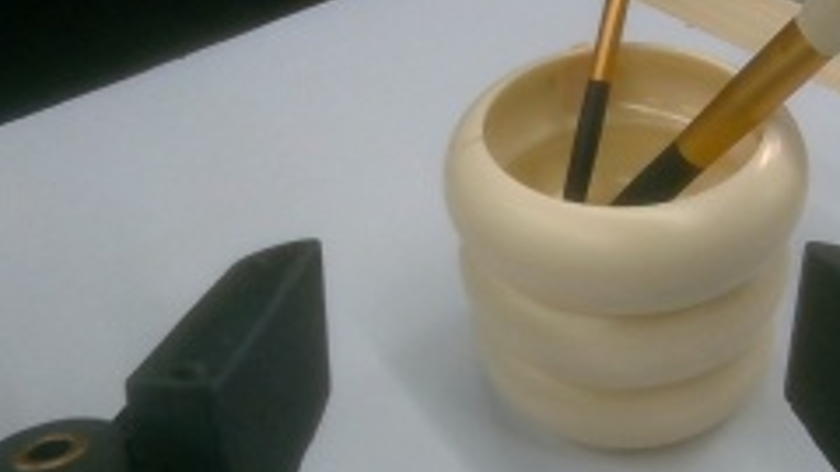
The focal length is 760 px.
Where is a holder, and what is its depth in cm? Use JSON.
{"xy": [628, 253], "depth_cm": 18.5}
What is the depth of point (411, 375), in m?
0.28
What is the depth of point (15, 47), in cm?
46.6
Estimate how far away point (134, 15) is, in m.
0.49
